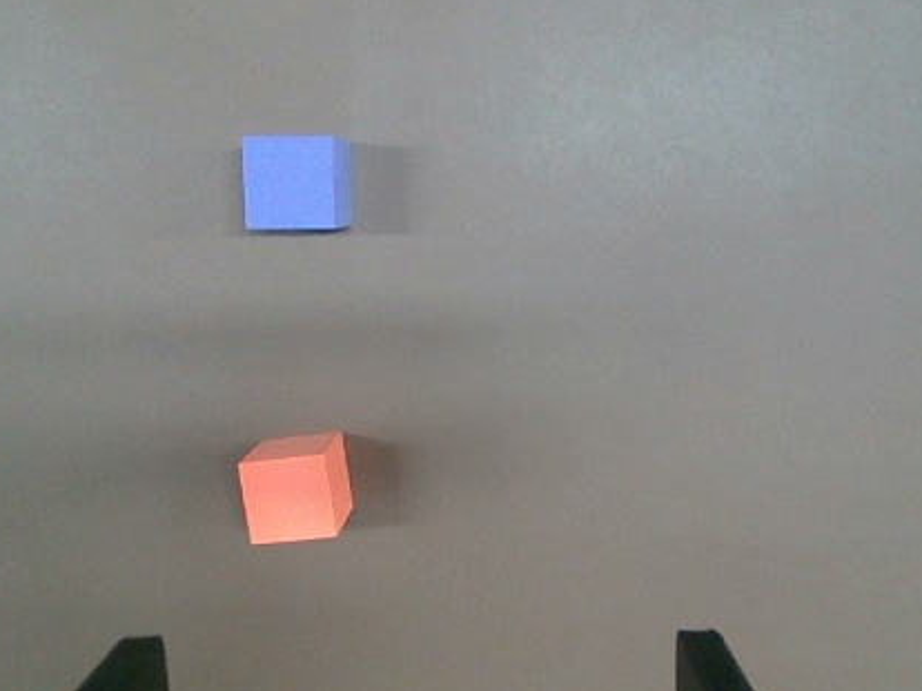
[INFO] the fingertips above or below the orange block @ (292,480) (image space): below
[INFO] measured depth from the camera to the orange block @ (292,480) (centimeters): 59
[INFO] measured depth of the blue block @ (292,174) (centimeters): 56
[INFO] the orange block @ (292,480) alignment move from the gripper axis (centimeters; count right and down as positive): [-11, 9]
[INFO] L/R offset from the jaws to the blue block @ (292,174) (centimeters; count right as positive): -11
